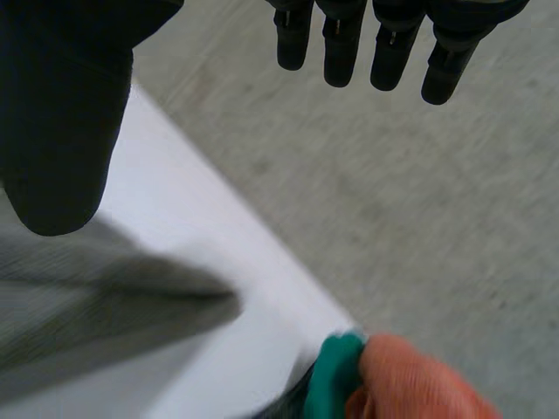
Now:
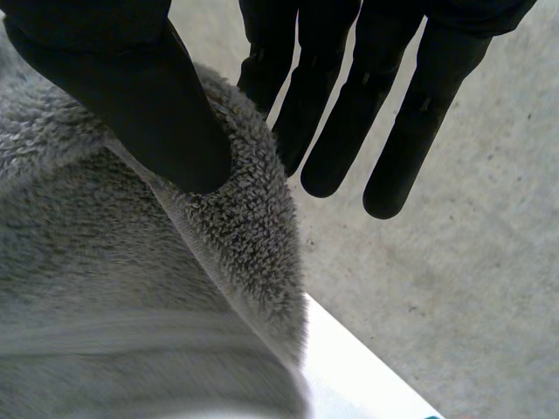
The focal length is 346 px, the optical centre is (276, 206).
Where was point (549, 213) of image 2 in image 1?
[501, 158]
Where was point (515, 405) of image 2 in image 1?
[431, 332]
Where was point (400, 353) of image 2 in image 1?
[337, 281]
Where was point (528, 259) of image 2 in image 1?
[472, 201]
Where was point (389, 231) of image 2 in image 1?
[345, 160]
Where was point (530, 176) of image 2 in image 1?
[492, 118]
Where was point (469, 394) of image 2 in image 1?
[393, 322]
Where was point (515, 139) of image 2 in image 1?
[486, 76]
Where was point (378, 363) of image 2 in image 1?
[314, 287]
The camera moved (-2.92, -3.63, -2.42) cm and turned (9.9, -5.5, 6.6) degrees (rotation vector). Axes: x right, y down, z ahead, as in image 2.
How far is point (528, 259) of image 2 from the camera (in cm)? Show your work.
Match in image 1: (472, 201)
Lens distortion: small
Corrected for the turn = (472, 201) rotated by (-9.9, 5.5, -6.6) degrees = (522, 236)
Shift in y = 236 − 259 = -23 px
Pixels from centre = 236 − 206 = 30 px
Depth = (focal length × move down − pixels from centre × move ahead) ÷ shift = (346 × (-3.63) − 30 × (-2.42)) ÷ (-23) = (-1255.98 − (-72.6)) ÷ (-23) = -1183.38 ÷ (-23) = 51.5 cm
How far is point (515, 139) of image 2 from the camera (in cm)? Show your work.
Match in image 1: (486, 76)
Lens distortion: small
Corrected for the turn = (486, 76) rotated by (-9.9, 5.5, -6.6) degrees = (507, 110)
Shift in y = 110 − 139 = -29 px
Pixels from centre = 110 − 206 = -96 px
Depth = (focal length × move down − pixels from centre × move ahead) ÷ shift = (346 × (-3.63) − (-96) × (-2.42)) ÷ (-29) = (-1255.98 − 232.32) ÷ (-29) = -1488.3 ÷ (-29) = 51.3 cm
